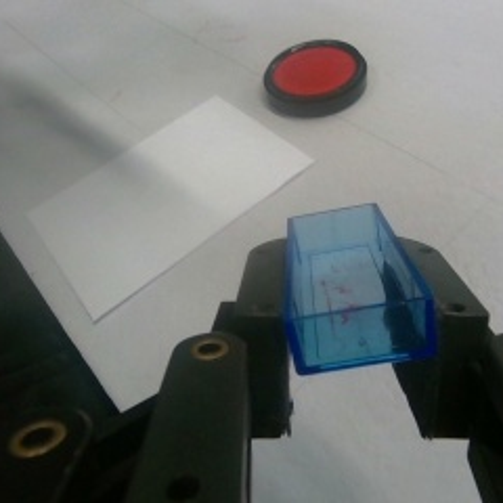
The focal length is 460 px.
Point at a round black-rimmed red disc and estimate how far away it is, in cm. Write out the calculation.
Position in the image: (317, 74)
Edges: (265, 78), (365, 78)
Span in the image = 365 - 265 = 100 px
Real span: about 6.7 cm
Depth = focal length * real span / span in the image = 460 * 6.7 / 100 = 30.8 cm
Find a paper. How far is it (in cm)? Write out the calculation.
Position in the image: (124, 223)
Edges: (61, 267), (266, 130)
Span in the image = sqrt((266 - 61)^2 + (267 - 130)^2) = 247 px
Real span: about 14.6 cm
Depth = focal length * real span / span in the image = 460 * 14.6 / 247 = 27.2 cm
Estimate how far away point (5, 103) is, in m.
0.355
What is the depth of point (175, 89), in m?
0.334
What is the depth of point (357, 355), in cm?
7.4
